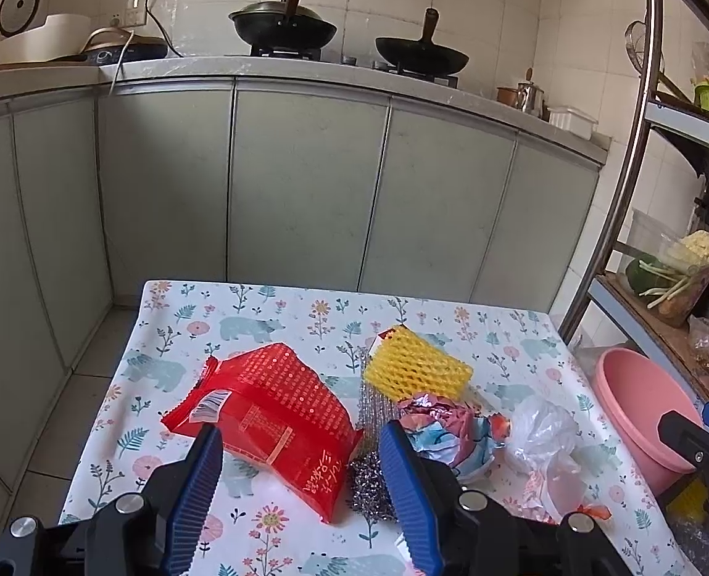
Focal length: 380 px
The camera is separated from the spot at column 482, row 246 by 116.9 centimeters.
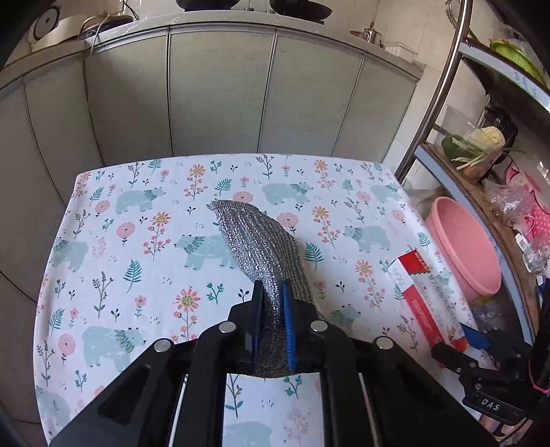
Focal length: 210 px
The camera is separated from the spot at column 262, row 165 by 27.4 centimeters.
